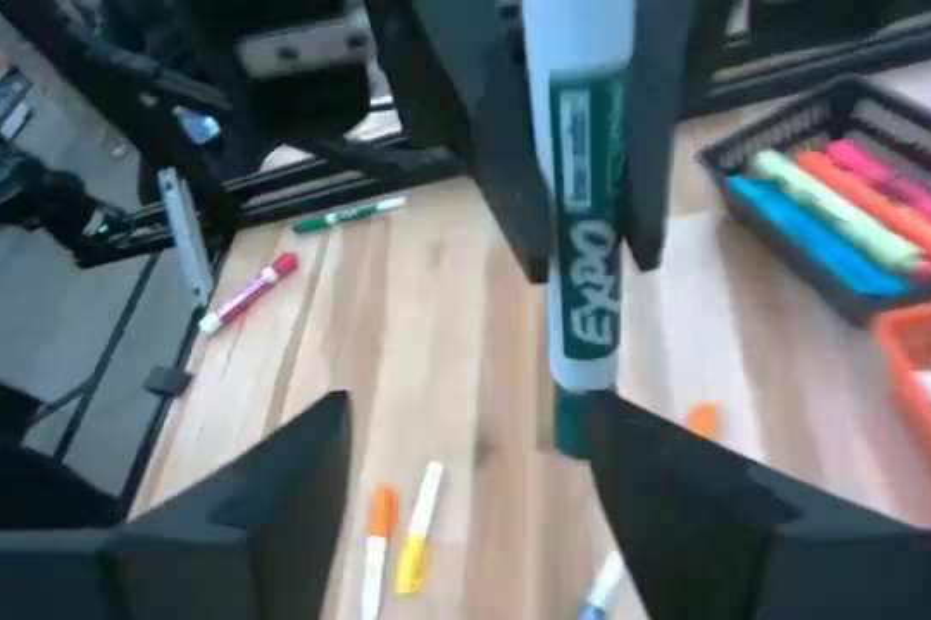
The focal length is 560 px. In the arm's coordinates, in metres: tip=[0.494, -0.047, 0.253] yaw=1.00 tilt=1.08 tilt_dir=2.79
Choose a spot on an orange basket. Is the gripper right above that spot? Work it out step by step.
Orange basket: pixel (919, 329)
Spot straight below the gripper: below the picture
Offset right in the picture ≈ 0.179 m
Offset up in the picture ≈ 0.114 m
Picture right, in the arm's axes = (cos(yaw), sin(yaw)) = (cos(1.00), sin(1.00)) = (0.540, 0.841)
Picture up, in the arm's axes = (-sin(yaw), cos(yaw)) = (-0.841, 0.540)
Move = offset right * picture right + offset up * picture up = 0.179 * (0.540, 0.841) + 0.114 * (-0.841, 0.540) = (0.001, 0.212) m
Goal = tip + move = (0.494, -0.047) + (0.001, 0.212) = (0.495, 0.165) m
Distance to move = sqrt(0.001^2 + 0.212^2) = 0.212 m
Lined up (within 0.02 m)? 0.212 >= 0.02, so no
